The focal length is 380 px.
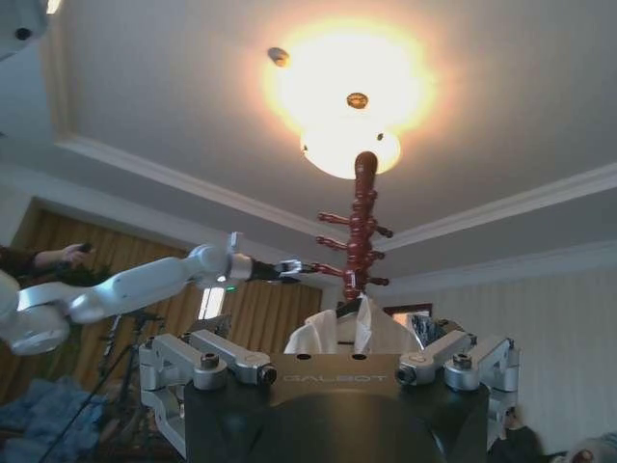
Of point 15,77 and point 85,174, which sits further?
point 85,174

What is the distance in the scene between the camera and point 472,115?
92.08 inches

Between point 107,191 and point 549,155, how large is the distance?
4164 mm

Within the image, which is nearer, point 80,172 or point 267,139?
point 267,139

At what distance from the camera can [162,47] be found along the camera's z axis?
7.422 ft

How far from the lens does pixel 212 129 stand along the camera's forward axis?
2.984 meters

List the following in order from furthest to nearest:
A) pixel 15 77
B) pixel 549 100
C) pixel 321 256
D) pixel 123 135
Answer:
pixel 321 256 > pixel 123 135 > pixel 15 77 > pixel 549 100

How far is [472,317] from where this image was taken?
4.310m

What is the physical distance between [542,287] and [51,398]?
462.6cm

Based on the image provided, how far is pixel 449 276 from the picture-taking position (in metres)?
4.787

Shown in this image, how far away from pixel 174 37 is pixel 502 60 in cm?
180.9

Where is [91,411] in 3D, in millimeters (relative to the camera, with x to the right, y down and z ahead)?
(-1848, 1541, 3237)

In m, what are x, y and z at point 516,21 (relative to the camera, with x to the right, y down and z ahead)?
(0.977, -0.979, 1.723)

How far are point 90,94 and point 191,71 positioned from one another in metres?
0.958

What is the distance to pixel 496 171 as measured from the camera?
2845mm

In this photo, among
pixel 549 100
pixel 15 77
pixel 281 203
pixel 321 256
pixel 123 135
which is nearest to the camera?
pixel 549 100

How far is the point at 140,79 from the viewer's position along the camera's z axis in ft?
8.421

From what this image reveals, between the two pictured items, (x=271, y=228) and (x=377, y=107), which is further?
(x=271, y=228)

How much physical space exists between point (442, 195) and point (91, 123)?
10.143 ft

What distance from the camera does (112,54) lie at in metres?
2.384

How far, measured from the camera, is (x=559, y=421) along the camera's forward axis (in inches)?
127.73

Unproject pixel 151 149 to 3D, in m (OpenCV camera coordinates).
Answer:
(-1.392, -0.775, 3.433)

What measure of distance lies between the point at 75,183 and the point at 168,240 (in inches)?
47.58
